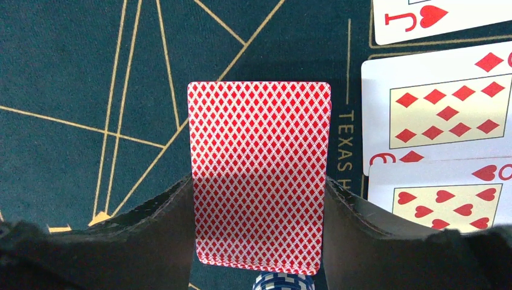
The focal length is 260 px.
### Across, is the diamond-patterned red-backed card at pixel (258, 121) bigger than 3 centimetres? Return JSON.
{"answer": true}

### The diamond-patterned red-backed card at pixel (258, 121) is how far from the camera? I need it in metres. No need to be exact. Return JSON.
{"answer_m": 0.11}

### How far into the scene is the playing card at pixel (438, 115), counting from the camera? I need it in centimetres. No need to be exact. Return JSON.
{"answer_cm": 13}

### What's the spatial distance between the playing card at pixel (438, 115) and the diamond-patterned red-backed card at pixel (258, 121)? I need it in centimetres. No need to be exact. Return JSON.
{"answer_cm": 10}

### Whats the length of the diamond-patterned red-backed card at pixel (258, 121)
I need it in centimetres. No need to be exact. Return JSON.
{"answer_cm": 9}

